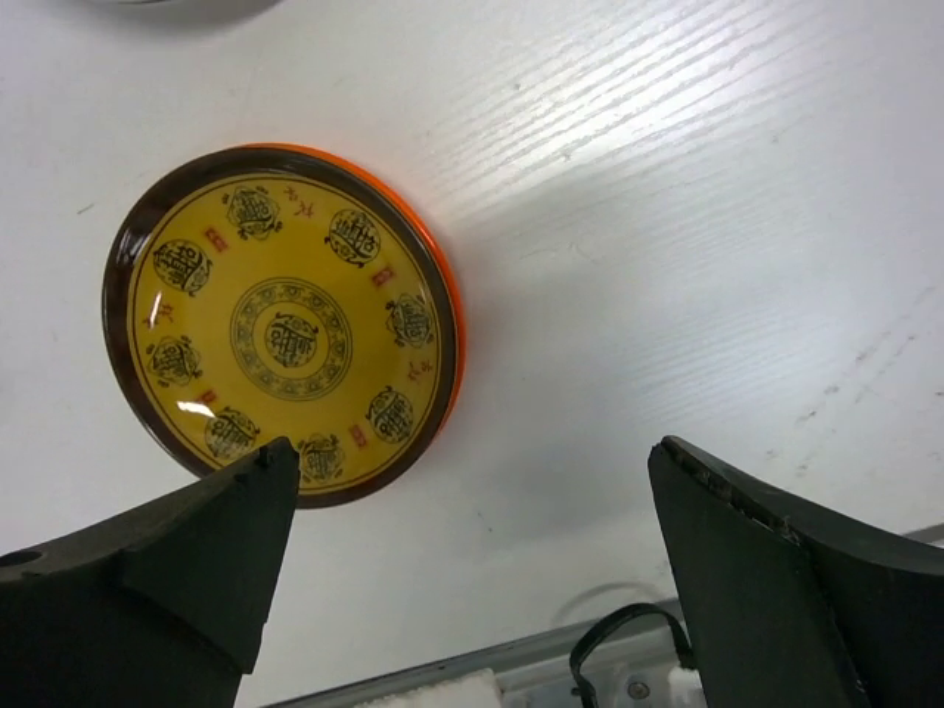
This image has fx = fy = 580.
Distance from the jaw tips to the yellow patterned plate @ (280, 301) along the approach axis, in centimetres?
Roughly 9.6 cm ahead of the tips.

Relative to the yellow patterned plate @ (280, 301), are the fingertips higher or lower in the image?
The fingertips are lower in the image.

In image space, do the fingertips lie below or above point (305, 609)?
The fingertips appear above point (305, 609) in the image.

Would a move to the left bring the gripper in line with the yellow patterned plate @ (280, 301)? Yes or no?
Yes

